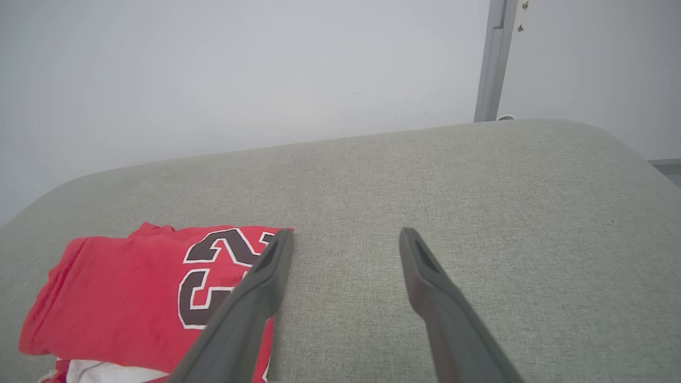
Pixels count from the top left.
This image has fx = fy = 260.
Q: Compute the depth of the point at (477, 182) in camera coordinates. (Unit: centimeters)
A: 29.7 cm
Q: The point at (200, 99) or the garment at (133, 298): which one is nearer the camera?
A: the garment at (133, 298)
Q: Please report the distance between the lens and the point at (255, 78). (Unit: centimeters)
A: 56.4 cm
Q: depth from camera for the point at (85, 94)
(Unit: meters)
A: 0.610 m
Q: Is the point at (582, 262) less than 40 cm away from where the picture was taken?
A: yes
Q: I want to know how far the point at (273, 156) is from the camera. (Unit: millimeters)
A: 430 mm
